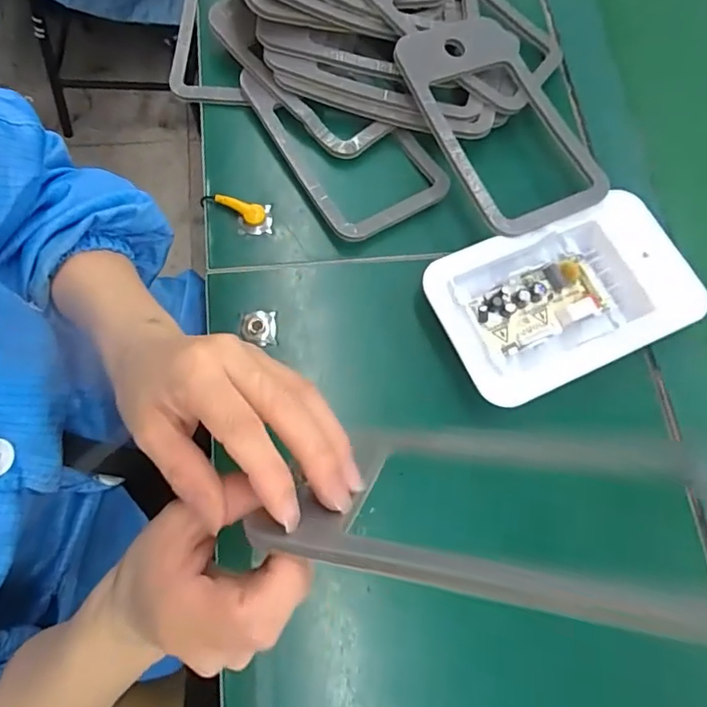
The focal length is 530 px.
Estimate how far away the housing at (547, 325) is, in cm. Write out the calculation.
Endpoints: (452, 345), (672, 241)
True span ≈ 16.3 cm
Span in the image = √((672 − 452)² + (345 − 241)²) = 243 px
Depth = focal length × true span / span in the image = 530 × 16.3 / 243 = 35.6 cm
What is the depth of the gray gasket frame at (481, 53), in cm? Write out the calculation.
Endpoints: (437, 24), (558, 219)
True span ≈ 16.7 cm
Span in the image = √((558 − 437)² + (219 − 24)²) = 229 px
Depth = focal length × true span / span in the image = 530 × 16.7 / 229 = 38.7 cm
